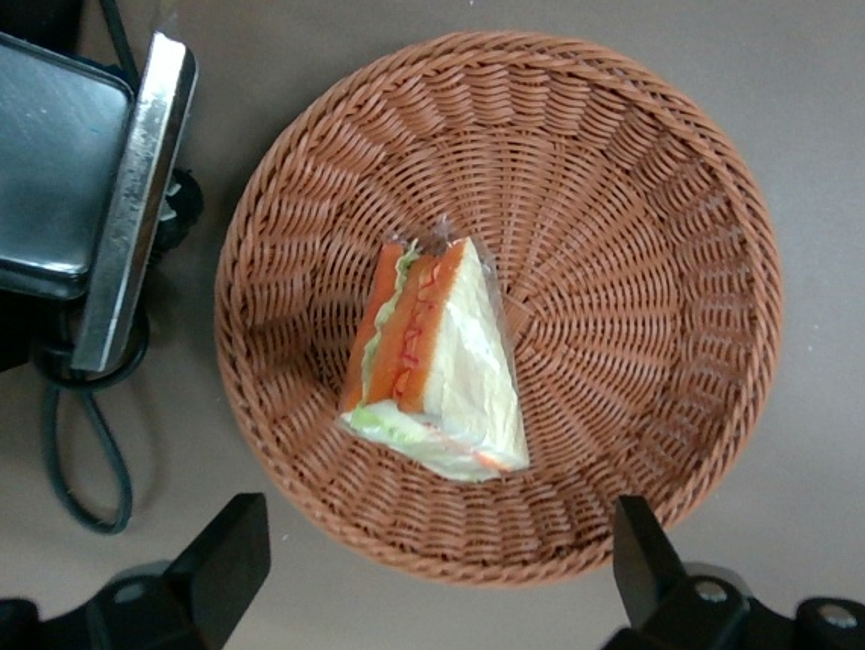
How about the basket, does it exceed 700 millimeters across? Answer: no
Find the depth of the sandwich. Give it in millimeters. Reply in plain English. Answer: I'd say 243 millimeters.
